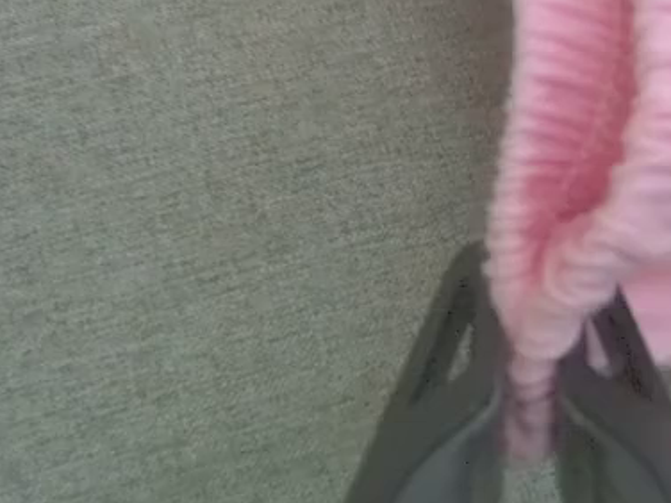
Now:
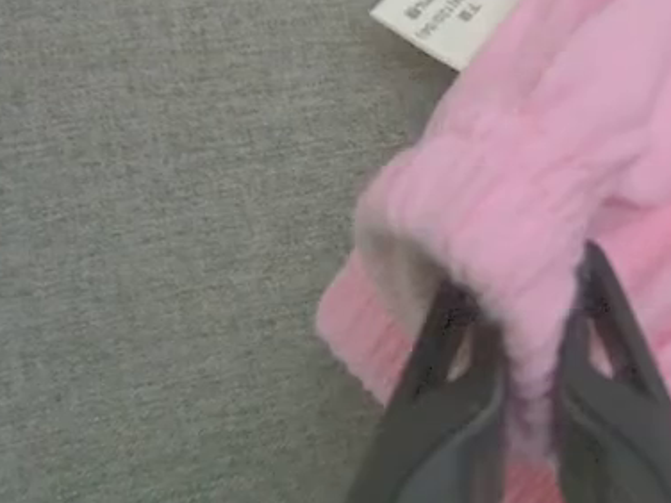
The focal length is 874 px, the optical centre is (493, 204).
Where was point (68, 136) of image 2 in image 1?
out of view
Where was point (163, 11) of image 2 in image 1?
out of view
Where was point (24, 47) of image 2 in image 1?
out of view
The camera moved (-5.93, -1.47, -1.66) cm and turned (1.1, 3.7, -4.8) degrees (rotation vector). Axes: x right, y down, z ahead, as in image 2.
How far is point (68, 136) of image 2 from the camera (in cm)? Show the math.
Match in image 1: out of view, so can't triangulate
Depth by eye ≈ 16.6 cm
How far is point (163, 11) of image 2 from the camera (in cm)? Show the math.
Match in image 1: out of view, so can't triangulate
Depth by eye ≈ 17.9 cm
